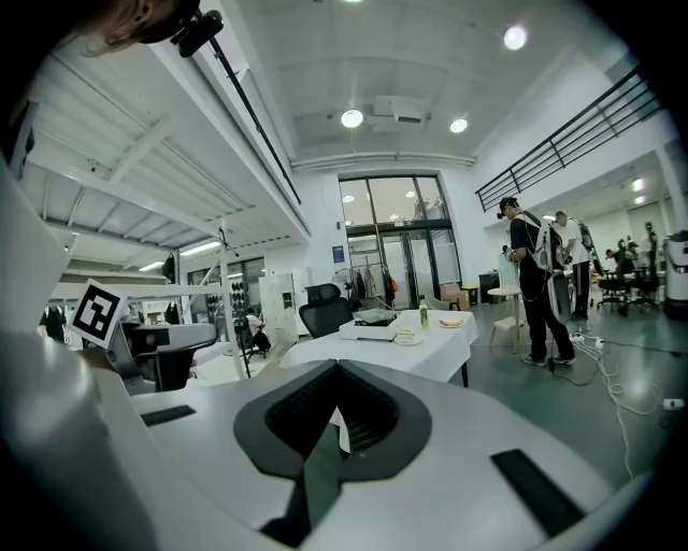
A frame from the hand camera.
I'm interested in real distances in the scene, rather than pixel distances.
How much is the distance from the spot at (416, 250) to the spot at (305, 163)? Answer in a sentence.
As the crow flies, the spot at (416, 250) to the spot at (305, 163) is 4.16 metres.
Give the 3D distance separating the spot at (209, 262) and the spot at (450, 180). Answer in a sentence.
Taking depth into account, the spot at (209, 262) and the spot at (450, 180) are 8.00 metres apart.
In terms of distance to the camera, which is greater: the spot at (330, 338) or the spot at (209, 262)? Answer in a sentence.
Between the spot at (330, 338) and the spot at (209, 262), the more distant from the lens is the spot at (209, 262).
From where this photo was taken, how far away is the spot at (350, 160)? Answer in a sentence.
The scene depth at the spot at (350, 160) is 4.20 metres.
